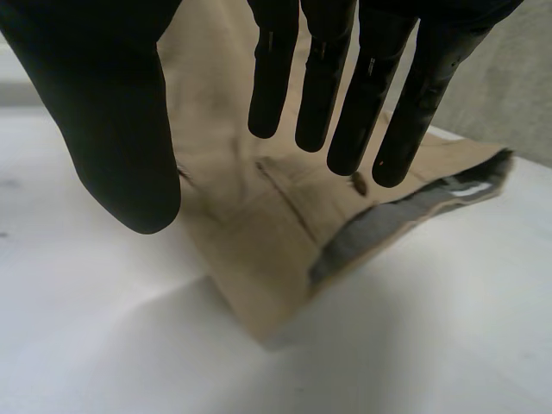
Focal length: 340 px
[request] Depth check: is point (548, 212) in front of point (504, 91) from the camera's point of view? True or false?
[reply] true
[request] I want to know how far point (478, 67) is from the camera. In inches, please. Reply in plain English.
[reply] That's 23.1 inches.
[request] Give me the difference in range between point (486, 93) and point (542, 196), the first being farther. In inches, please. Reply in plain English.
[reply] Estimated 7.1 inches.
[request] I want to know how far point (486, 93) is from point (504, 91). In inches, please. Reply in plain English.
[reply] Roughly 1.0 inches.
